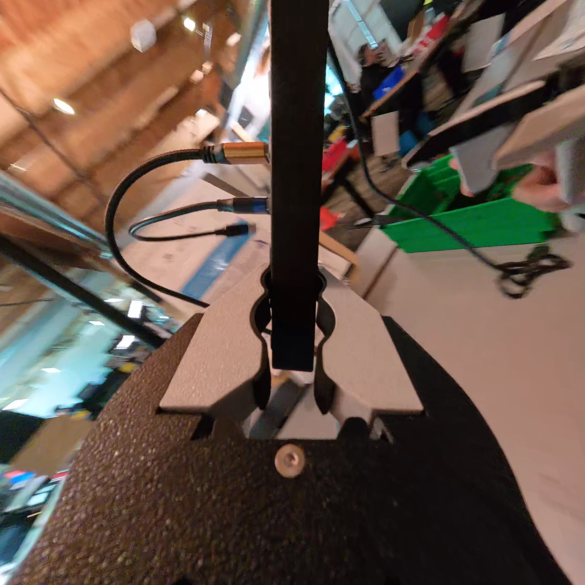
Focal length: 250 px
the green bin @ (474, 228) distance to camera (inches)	16
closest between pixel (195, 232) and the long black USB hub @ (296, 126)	long black USB hub @ (296, 126)
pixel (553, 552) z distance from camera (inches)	8
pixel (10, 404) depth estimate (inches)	179
